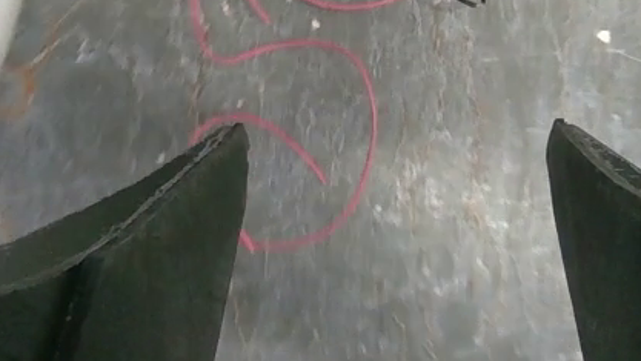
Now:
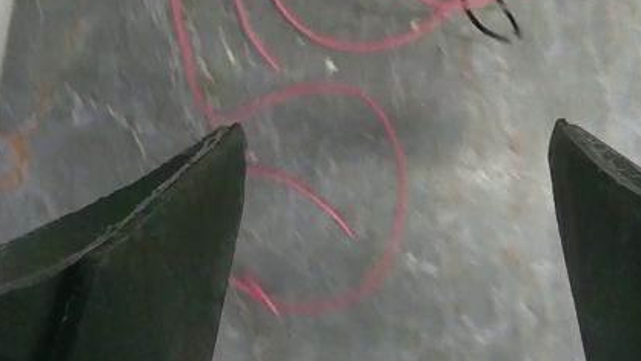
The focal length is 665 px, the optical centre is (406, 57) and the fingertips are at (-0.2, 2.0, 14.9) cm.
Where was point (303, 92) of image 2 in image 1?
[289, 46]
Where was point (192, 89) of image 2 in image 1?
[189, 37]
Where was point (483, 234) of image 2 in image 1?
[445, 190]
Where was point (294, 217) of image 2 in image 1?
[273, 162]
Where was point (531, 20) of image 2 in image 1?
out of view
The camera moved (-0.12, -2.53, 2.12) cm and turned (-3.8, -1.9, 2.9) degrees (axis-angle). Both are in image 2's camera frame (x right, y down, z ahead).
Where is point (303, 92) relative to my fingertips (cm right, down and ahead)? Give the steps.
Match in image 1: (289, 46)
Lens distortion: small
Without the rotation = (289, 46) rotated by (3.8, 1.9, -2.9) degrees = (310, 7)
Disparity in y = 7 - 92 = -85 px
Pixels from centre = 7 - 57 = -50 px
Depth = (focal length × move down - pixels from centre × move ahead) / disparity = (665 × (-2.53) - (-50) × 2.12) / (-85) = (-1682.45 - (-106)) / (-85) = -1576.45 / (-85) = 18.5 cm
Right of the camera = (x - centre x) × depth / focal length = (303 - 406) × 18.5 / 665 = -2.9 cm
Down from the camera = (y - centre y) × depth / focal length = (92 - 57) × 18.5 / 665 = 1.0 cm
From the fingertips = (right, down, depth) - fingertips = (-2.9, 1.0, 18.5) - (-0.2, 2.0, 14.9) = (-2.7, -1.0, 3.6) cm
Is that point where the fingertips would close? no
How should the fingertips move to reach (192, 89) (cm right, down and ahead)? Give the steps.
Match in image 1: (189, 37)
Lens distortion: small
Without the rotation = (189, 37) rotated by (3.8, 1.9, -2.9) degrees = (211, 4)
Disparity in y = 4 - 89 = -85 px
Pixels from centre = 4 - 57 = -53 px
Depth = (focal length × move down - pixels from centre × move ahead) / disparity = (665 × (-2.53) - (-53) × 2.12) / (-85) = (-1682.45 - (-112.36)) / (-85) = -1570.09 / (-85) = 18.5 cm
Right of the camera = (x - centre x) × depth / focal length = (192 - 406) × 18.5 / 665 = -6.0 cm
Down from the camera = (y - centre y) × depth / focal length = (89 - 57) × 18.5 / 665 = 0.9 cm
From the fingertips = (right, down, depth) - fingertips = (-6.0, 0.9, 18.5) - (-0.2, 2.0, 14.9) = (-5.8, -1.1, 3.6) cm
Is that point where the fingertips would close? no
